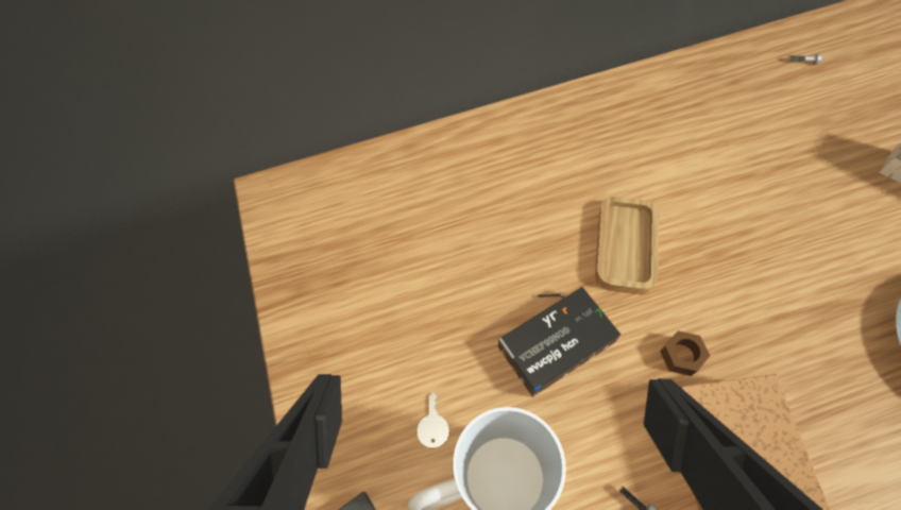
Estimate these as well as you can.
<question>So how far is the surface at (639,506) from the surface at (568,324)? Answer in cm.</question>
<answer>about 15 centimetres</answer>
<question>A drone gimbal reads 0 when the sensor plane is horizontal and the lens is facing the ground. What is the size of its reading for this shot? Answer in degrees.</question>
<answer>about 27°</answer>
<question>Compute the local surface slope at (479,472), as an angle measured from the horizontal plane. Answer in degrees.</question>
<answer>about 0°</answer>
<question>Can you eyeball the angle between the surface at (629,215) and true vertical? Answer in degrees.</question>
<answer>about 90°</answer>
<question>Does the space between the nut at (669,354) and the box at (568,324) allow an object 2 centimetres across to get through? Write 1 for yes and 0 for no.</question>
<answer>1</answer>
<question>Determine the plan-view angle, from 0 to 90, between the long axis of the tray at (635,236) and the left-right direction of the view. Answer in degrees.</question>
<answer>about 80°</answer>
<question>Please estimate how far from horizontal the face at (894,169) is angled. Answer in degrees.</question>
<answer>about 90°</answer>
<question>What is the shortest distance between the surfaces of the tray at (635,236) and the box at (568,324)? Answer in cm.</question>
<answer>about 2 centimetres</answer>
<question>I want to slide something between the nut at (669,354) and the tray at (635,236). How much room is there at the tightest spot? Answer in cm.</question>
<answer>about 4 centimetres</answer>
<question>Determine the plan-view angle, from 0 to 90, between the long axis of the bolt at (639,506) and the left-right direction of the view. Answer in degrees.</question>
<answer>about 44°</answer>
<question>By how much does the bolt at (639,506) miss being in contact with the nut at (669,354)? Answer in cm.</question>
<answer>about 11 centimetres</answer>
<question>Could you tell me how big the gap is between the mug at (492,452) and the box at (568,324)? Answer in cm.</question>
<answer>about 4 centimetres</answer>
